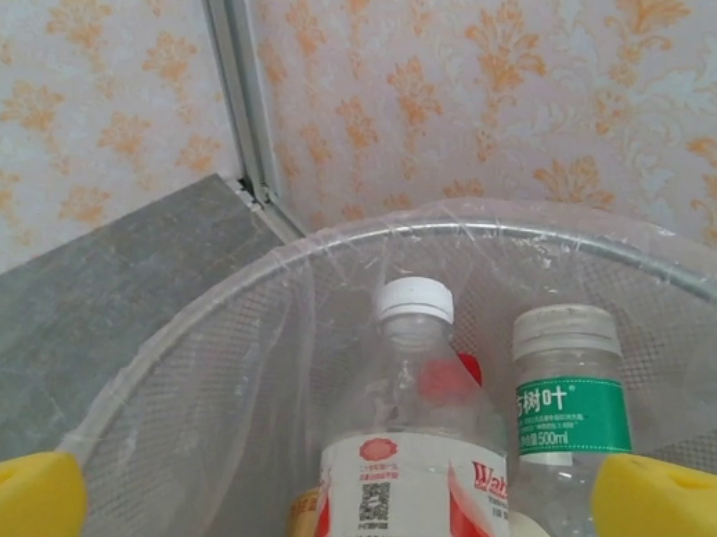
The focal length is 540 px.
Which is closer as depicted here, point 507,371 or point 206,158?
point 507,371

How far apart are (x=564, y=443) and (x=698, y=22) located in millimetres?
175

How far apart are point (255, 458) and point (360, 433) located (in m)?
0.074

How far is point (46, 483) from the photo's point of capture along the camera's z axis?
0.264ft

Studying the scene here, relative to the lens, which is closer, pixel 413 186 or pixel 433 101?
pixel 433 101

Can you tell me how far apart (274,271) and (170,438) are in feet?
0.232

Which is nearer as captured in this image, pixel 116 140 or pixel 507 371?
pixel 507 371

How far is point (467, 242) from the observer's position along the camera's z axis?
0.727 feet

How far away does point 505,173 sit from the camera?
0.353m

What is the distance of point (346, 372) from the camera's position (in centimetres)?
26.4

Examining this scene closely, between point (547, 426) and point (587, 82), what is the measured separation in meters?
0.175

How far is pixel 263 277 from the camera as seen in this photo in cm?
20.5

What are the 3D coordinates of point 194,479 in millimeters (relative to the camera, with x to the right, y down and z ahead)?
(-63, 81, 202)

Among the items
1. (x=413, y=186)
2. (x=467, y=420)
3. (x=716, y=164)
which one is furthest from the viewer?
(x=413, y=186)

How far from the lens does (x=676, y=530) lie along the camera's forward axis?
7.4cm

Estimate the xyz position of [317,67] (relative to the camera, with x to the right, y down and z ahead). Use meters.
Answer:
(-0.037, -0.179, 0.481)

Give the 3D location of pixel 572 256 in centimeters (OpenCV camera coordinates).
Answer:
(8.3, -0.5, 21.2)

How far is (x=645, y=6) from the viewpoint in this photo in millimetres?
235

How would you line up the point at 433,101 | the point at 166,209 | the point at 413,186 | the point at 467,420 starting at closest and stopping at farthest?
the point at 467,420, the point at 433,101, the point at 413,186, the point at 166,209

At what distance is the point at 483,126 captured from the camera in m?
0.349

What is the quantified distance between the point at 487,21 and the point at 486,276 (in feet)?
0.532

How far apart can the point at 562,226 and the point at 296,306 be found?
0.109m

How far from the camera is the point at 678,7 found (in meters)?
0.225
